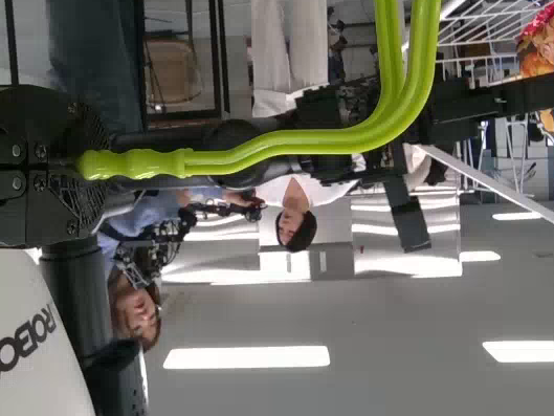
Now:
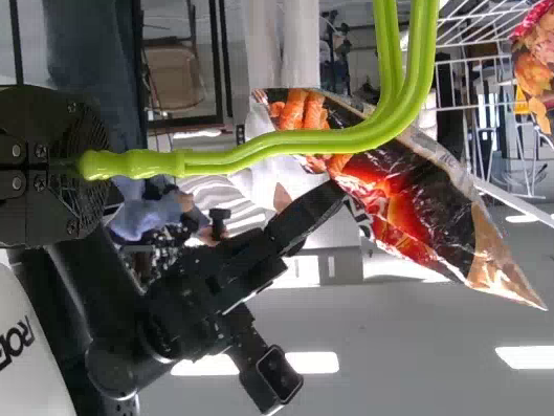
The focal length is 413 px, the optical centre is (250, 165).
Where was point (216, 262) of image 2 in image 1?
moved
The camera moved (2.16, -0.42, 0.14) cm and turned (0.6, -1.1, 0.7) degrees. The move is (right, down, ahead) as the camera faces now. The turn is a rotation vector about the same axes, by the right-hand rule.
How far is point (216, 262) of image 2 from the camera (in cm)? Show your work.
Same point in image 1: it moved, so can't triangulate
Depth by eye ≈ 30.6 cm
